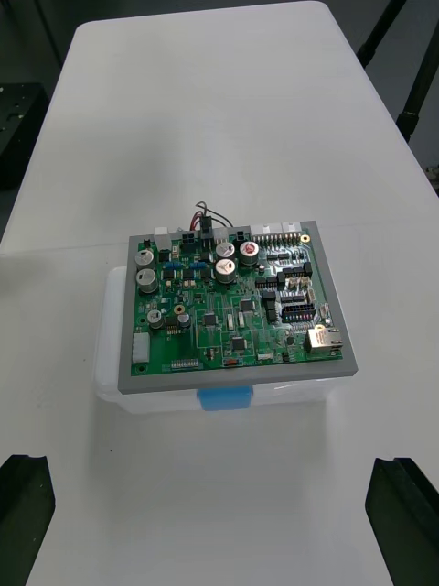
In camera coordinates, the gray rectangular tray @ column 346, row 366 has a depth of 28.4cm.
